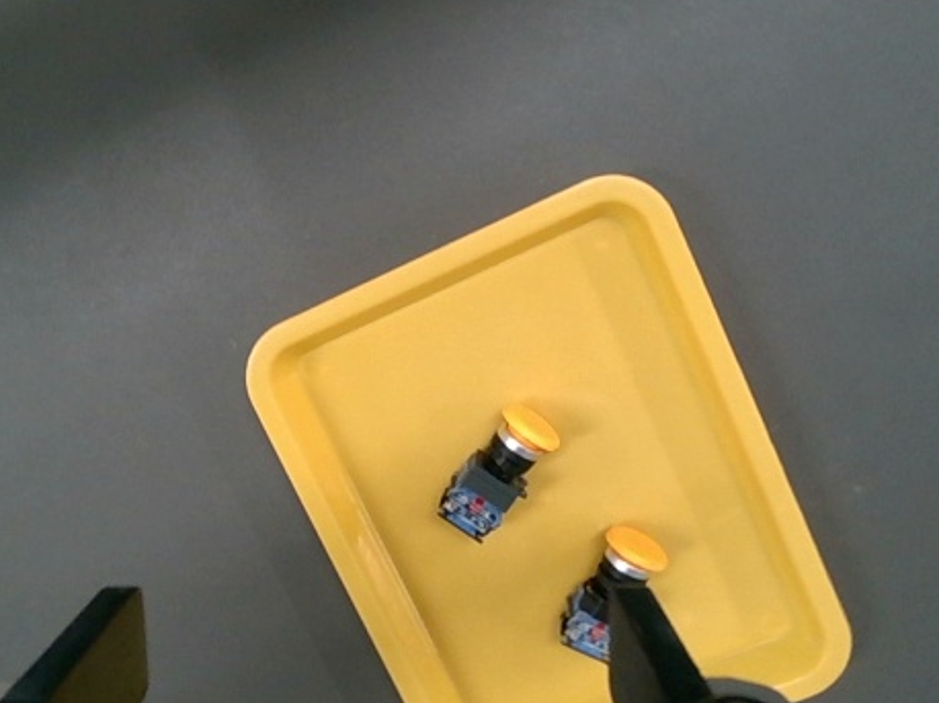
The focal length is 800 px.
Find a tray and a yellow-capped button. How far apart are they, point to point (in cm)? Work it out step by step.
Tray: at (568, 310), depth ≈ 47.1 cm
Yellow-capped button: at (523, 423), depth ≈ 47.0 cm
Offset across the image ≈ 7.2 cm
Depth offset = 47.1 - 47.0 = 0.1 cm
Distance = sqrt(offset across the image^2 + depth offset^2) = sqrt(7.2^2 + 0.1^2) = 7.2 cm
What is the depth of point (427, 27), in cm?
45.3
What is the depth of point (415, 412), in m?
0.491
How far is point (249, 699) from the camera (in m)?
0.536
